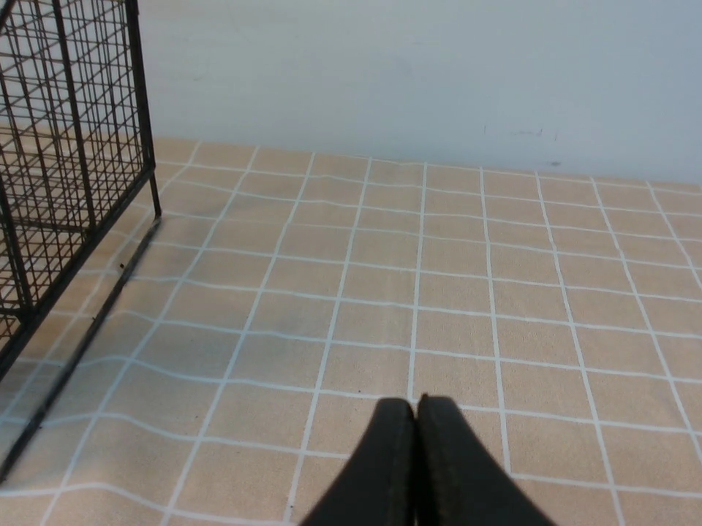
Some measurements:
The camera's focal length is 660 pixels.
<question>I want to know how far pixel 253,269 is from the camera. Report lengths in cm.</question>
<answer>Close to 45.2 cm.</answer>
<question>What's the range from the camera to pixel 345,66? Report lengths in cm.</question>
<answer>57.4 cm or so.</answer>
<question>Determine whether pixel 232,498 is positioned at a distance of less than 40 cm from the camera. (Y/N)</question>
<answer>Y.</answer>
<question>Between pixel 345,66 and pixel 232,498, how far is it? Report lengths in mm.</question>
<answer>I get 390 mm.</answer>
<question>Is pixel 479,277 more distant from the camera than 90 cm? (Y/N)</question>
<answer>N.</answer>
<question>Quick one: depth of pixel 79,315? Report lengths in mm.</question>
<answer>That's 408 mm.</answer>
